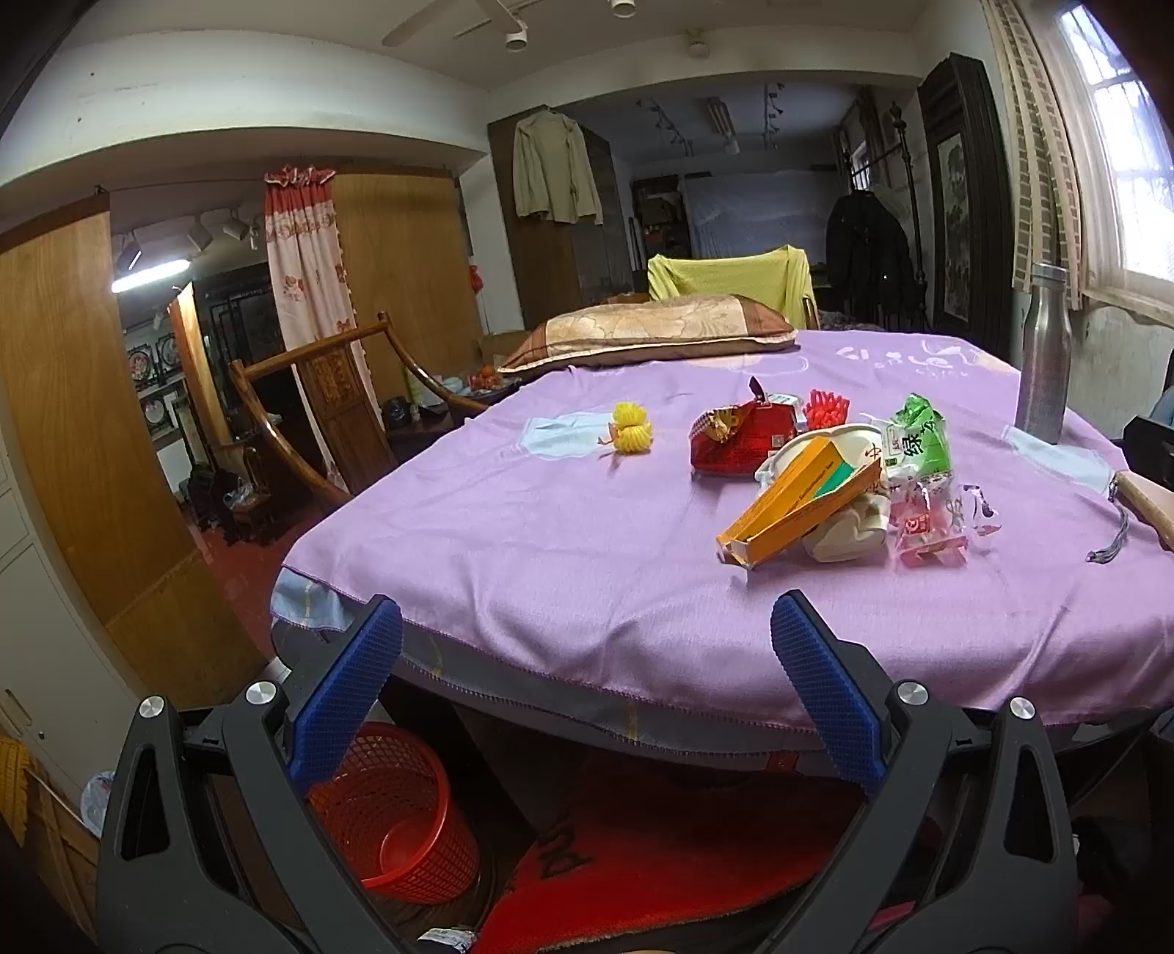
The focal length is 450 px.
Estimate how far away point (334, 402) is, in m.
1.024
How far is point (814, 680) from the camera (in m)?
0.082
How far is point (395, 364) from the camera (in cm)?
213.5
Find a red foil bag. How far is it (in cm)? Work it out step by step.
Pixel: (727, 439)
Edge pixels: (698, 471), (773, 402)
Apparent size = √((773 − 698)² + (471 − 402)²) = 102 px
Real size ≈ 9.1 cm
Depth = focal length × real size / apparent size = 450 × 9.1 / 102 = 40.1 cm
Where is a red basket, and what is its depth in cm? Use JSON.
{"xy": [389, 813], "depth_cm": 38.0}
